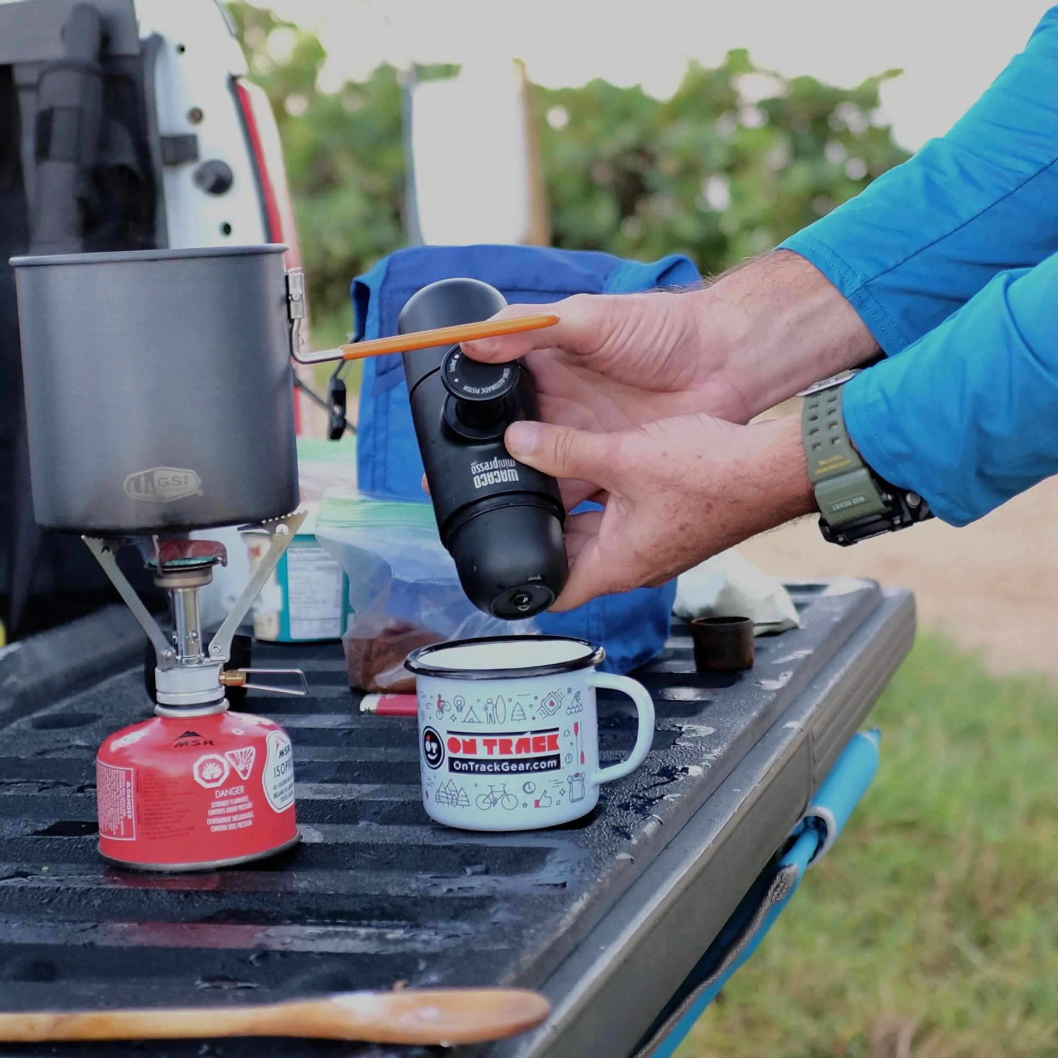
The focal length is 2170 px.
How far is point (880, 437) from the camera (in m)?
1.145
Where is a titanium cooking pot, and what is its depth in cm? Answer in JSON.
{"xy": [159, 387], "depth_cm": 94.4}
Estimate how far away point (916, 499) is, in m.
1.164
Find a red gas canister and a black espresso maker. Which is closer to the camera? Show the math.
Red gas canister: at (195, 791), depth ≈ 97.7 cm
Black espresso maker: at (479, 463), depth ≈ 107.6 cm
Compare the depths: 97.7 < 107.6
Closer to the camera: red gas canister
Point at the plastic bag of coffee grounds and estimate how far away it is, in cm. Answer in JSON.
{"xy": [397, 587], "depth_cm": 128.0}
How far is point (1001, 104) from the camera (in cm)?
134.1
